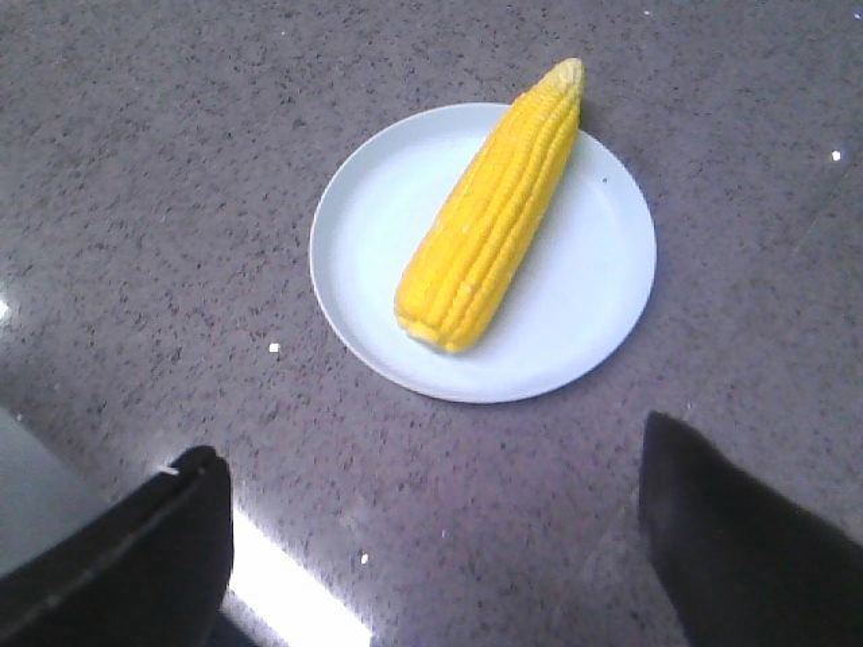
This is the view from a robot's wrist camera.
the corn at pixel (456, 276) width: 1.8 inches
Euclidean the corn at pixel (456, 276)–the plate at pixel (580, 290): 3.2 inches
camera range to the corn at pixel (456, 276): 12.5 inches
